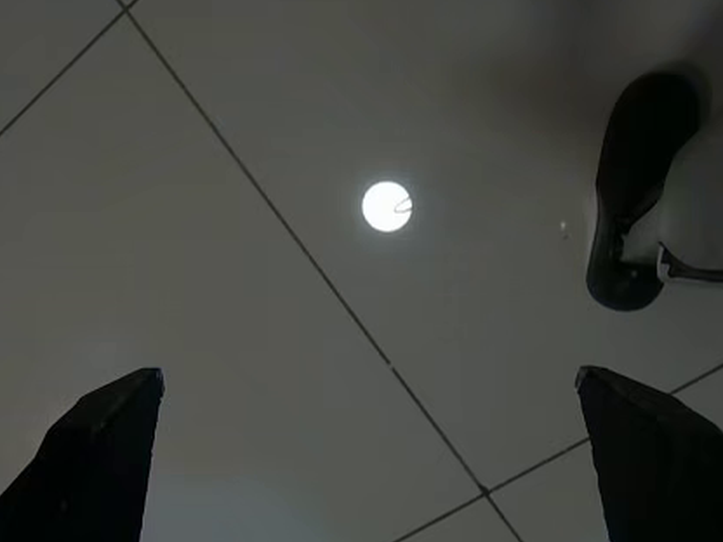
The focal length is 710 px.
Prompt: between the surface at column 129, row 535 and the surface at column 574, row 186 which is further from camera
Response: the surface at column 574, row 186

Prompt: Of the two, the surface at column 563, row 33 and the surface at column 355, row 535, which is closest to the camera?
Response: the surface at column 563, row 33

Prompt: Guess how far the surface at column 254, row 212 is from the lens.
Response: 63.6 cm

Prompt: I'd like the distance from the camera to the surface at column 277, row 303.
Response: 64.9 cm

